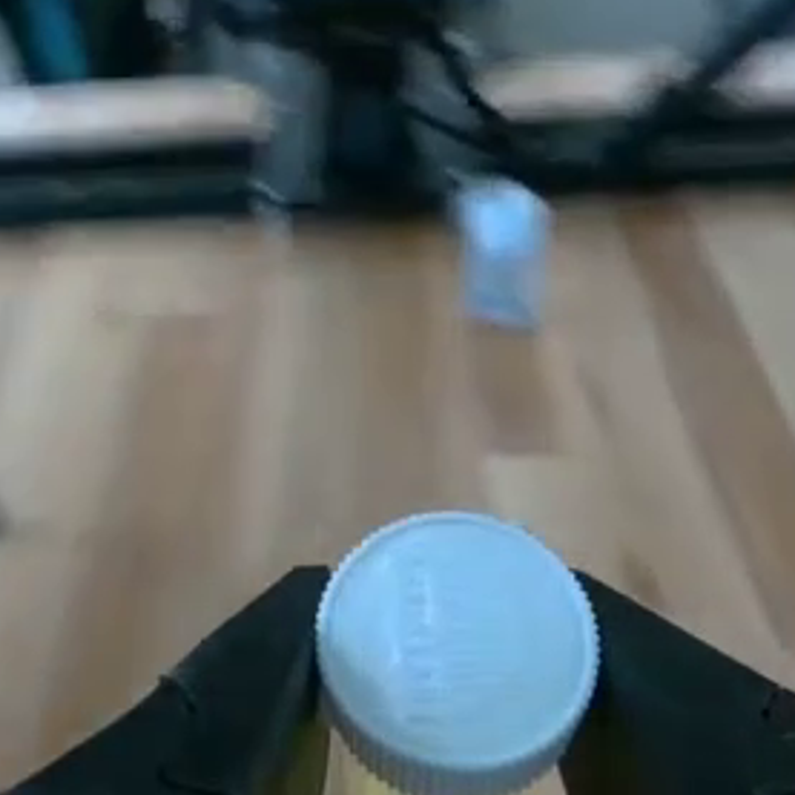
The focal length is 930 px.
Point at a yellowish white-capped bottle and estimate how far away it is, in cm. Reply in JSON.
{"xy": [454, 615], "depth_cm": 8.8}
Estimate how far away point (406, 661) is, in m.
0.085
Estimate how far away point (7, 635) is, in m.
0.345
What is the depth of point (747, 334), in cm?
44.2
